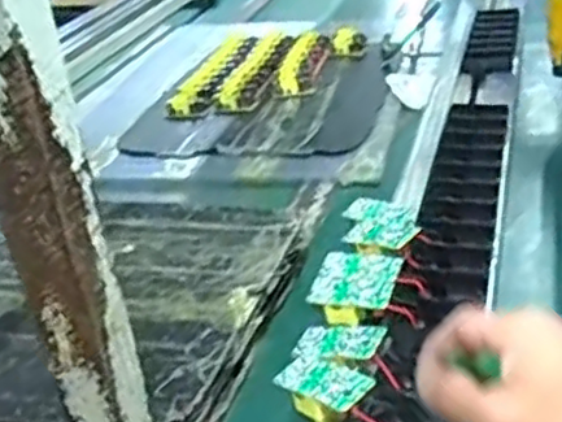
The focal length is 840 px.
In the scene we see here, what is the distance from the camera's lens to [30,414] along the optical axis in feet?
2.03

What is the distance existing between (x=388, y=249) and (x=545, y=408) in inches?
12.09

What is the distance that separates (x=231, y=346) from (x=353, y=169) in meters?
0.41

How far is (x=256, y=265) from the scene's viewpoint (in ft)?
2.57

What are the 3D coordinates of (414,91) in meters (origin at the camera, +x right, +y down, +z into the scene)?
(0.198, -0.175, 1.244)

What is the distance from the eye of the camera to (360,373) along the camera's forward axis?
564 millimetres

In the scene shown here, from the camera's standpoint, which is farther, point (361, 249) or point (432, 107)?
point (432, 107)

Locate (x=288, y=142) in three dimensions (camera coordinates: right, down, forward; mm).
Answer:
(11, -88, 1101)

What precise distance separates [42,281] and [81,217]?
0.144ft

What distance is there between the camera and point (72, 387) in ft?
1.70

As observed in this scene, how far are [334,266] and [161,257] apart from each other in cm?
20.1

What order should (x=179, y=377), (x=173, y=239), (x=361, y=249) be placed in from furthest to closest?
(x=173, y=239)
(x=361, y=249)
(x=179, y=377)

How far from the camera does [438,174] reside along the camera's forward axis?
0.86 m

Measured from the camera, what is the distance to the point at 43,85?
1.446ft

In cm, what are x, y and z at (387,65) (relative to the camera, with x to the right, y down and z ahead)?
(16.9, -22.9, 134.4)

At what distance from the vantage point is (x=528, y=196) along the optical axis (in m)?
0.95

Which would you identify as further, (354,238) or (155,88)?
(155,88)

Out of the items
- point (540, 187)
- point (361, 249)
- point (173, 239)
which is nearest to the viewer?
point (361, 249)

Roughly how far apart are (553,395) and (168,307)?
40.0cm

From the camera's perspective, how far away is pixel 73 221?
47.2cm

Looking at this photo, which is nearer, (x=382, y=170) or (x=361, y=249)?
(x=361, y=249)

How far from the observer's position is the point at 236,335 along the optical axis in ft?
2.25

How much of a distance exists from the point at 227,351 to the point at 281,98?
636 mm
